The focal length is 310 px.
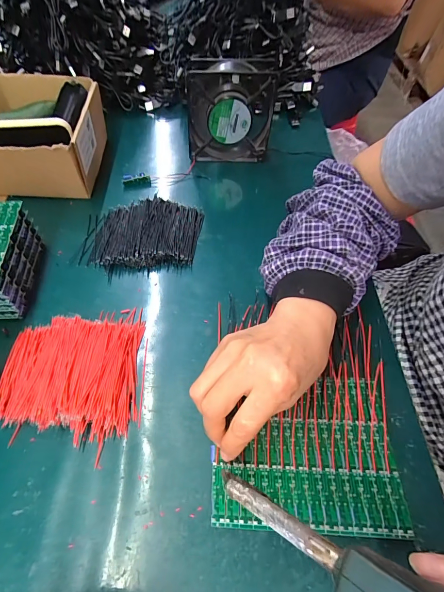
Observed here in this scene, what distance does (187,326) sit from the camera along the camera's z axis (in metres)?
0.345

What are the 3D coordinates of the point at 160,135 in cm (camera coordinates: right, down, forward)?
(-11.0, -27.1, 56.0)

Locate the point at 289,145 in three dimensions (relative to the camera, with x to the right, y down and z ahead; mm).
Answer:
(102, -234, 533)

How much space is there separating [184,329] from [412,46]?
2406mm

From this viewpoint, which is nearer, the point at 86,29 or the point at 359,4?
the point at 86,29

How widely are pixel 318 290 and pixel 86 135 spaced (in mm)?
376

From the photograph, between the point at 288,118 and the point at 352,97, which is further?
the point at 352,97

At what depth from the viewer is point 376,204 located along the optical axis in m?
0.344

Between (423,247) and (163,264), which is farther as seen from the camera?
(423,247)

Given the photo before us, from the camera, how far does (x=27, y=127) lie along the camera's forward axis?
0.383 meters

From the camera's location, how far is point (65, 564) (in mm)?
211

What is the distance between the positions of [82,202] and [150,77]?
0.972 ft

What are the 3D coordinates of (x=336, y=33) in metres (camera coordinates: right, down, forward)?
(0.309, -0.718, 0.974)

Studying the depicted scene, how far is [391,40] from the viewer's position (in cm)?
98.9

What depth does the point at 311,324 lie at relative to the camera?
10.47 inches

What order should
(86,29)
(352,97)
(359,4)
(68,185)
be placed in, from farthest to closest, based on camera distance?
(352,97) > (359,4) > (86,29) > (68,185)

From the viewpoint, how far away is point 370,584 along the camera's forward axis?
14.1 cm

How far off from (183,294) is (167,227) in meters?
0.097

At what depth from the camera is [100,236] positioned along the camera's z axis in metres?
0.412

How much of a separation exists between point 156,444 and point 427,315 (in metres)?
0.261

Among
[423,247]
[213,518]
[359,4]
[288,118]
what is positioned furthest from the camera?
[359,4]

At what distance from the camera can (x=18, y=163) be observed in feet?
1.307

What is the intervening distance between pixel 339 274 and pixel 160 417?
0.212m
